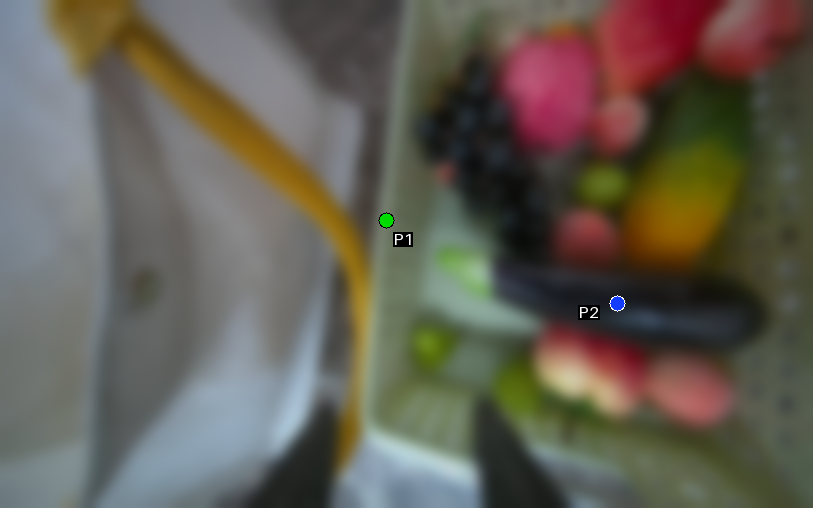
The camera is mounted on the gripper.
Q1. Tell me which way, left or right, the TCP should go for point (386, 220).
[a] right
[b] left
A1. b

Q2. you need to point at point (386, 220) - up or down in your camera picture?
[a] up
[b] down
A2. a

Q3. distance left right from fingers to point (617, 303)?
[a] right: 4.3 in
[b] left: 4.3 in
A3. a

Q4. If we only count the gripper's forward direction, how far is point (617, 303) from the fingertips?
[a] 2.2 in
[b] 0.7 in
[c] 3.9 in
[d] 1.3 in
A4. a

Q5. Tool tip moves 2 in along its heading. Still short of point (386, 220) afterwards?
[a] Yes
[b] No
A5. a

